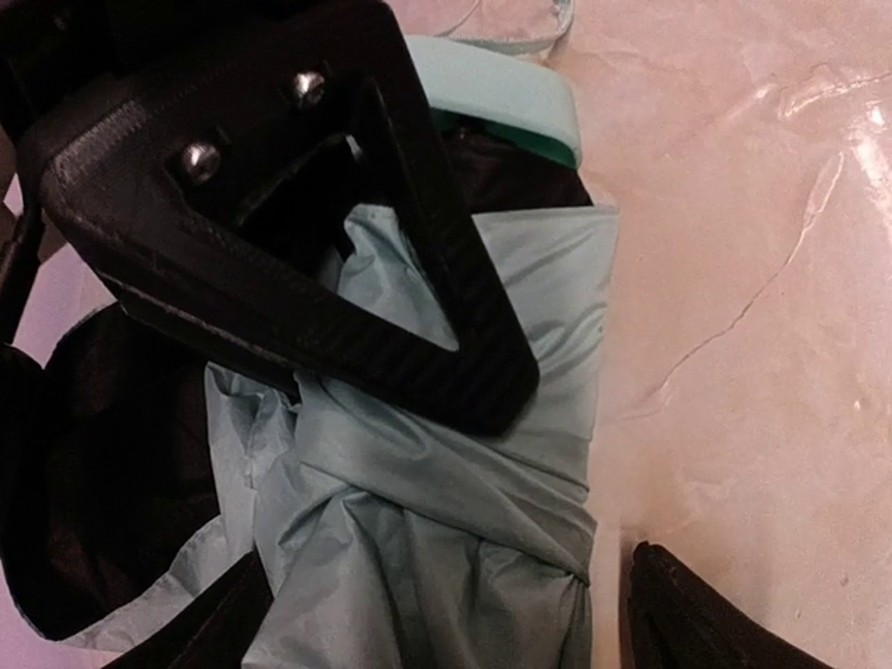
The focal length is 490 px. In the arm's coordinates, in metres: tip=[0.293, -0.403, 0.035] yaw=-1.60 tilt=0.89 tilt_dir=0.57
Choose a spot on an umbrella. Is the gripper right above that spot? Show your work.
Umbrella: pixel (460, 530)
Spot straight below the gripper: (453, 579)
Error right in the picture ≈ 0.009 m
Error up in the picture ≈ 0.013 m
Picture right, in the arm's axes = (cos(yaw), sin(yaw)) = (cos(-1.60), sin(-1.60)) = (-0.029, -1.000)
Picture up, in the arm's axes = (-sin(yaw), cos(yaw)) = (1.000, -0.029)
Move = error right × picture right + error up × picture up = 0.009 × (-0.029, -1.000) + 0.013 × (1.000, -0.029) = (0.013, -0.009) m
Target = tip + move = (0.293, -0.403) + (0.013, -0.009) = (0.306, -0.412) m
Length of the move = √(0.013² + (-0.009)²) = 0.016 m
Lined up (within 0.02 m)? 0.016 < 0.02, so yes
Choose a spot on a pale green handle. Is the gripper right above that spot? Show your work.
Pale green handle: pixel (502, 91)
Spot straight below the gripper: (453, 579)
Error right in the picture ≈ 0.023 m
Error up in the picture ≈ 0.102 m
Picture right, in the arm's axes = (cos(yaw), sin(yaw)) = (cos(-1.60), sin(-1.60)) = (-0.029, -1.000)
Picture up, in the arm's axes = (-sin(yaw), cos(yaw)) = (1.000, -0.029)
Move = error right × picture right + error up × picture up = 0.023 × (-0.029, -1.000) + 0.102 × (1.000, -0.029) = (0.101, -0.026) m
Target = tip + move = (0.293, -0.403) + (0.101, -0.026) = (0.394, -0.429) m
Length of the move = √(0.101² + (-0.026)²) = 0.104 m
Lined up (within 0.02 m)? 0.104 ≥ 0.02, so no
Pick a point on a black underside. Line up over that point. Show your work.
Black underside: pixel (112, 460)
Spot straight below the gripper: (453, 579)
Error right in the picture ≈ -0.101 m
Error up in the picture ≈ 0.021 m
Picture right, in the arm's axes = (cos(yaw), sin(yaw)) = (cos(-1.60), sin(-1.60)) = (-0.029, -1.000)
Picture up, in the arm's axes = (-sin(yaw), cos(yaw)) = (1.000, -0.029)
Move = error right × picture right + error up × picture up = -0.101 × (-0.029, -1.000) + 0.021 × (1.000, -0.029) = (0.024, 0.100) m
Target = tip + move = (0.293, -0.403) + (0.024, 0.100) = (0.317, -0.303) m
Length of the move = √(0.024² + 0.100²) = 0.103 m
Lined up to begin with (within 0.02 m)? 0.103 ≥ 0.02, so no
